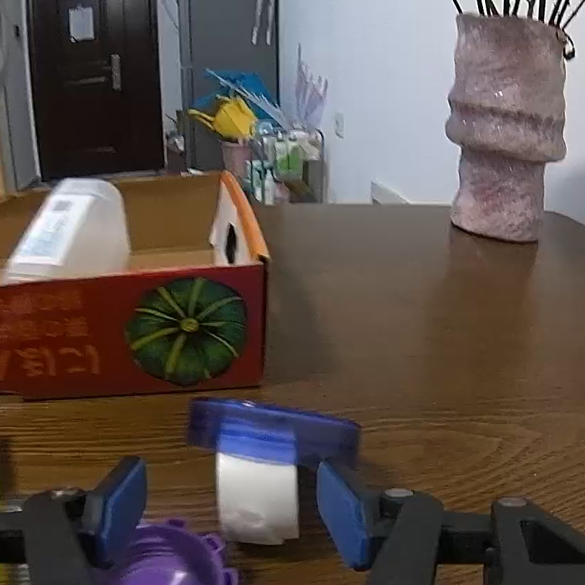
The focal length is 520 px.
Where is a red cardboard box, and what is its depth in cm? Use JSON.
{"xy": [179, 322], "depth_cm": 24.9}
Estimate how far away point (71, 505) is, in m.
0.093
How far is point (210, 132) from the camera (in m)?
2.816
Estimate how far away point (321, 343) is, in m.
0.317
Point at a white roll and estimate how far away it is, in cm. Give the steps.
Position in the image: (256, 495)
Edges: (217, 499), (297, 499)
Apparent size = 297 − 217 = 80 px
True size ≈ 2.6 cm
Depth = focal length × true size / apparent size = 520 × 2.6 / 80 = 16.9 cm
